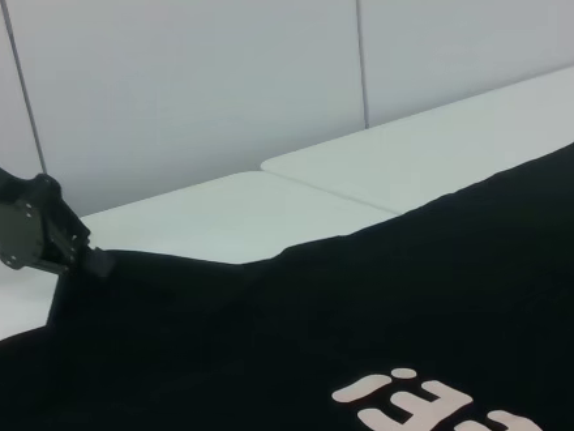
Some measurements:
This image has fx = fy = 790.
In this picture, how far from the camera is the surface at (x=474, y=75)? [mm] ~1064 mm
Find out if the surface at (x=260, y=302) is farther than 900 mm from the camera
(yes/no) no
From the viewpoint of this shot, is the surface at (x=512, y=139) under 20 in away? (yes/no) no
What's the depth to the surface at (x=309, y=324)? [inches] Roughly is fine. ~20 in
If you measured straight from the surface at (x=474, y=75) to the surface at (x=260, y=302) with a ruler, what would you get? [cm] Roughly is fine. ~64 cm
